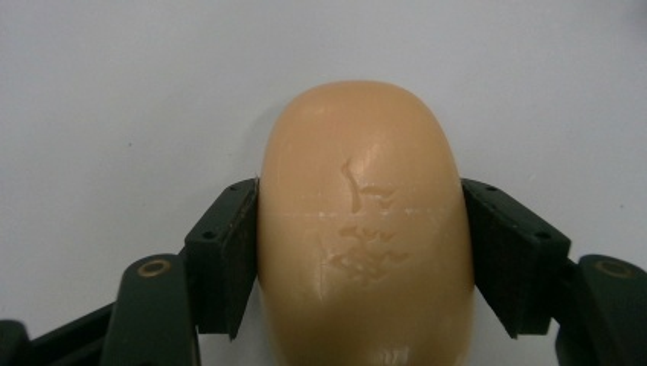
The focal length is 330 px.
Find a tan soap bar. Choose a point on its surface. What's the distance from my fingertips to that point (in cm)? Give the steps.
Where the fingertips would meet: pixel (351, 205), depth ≈ 11.4 cm
Tan soap bar: pixel (366, 278), depth ≈ 7.0 cm
Ahead = object depth − fingertip depth = 7.0 − 11.4 = -4.4 cm
Right of the fingertips ≈ 0.0 cm
Down from the fingertips ≈ 1.3 cm
Distance = √(ahead² + right² + down²) = √((-4.4)² + 0.0² + 1.3²) = 4.6 cm
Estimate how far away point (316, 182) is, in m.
0.077
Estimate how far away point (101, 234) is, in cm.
10.8
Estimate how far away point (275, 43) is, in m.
0.129
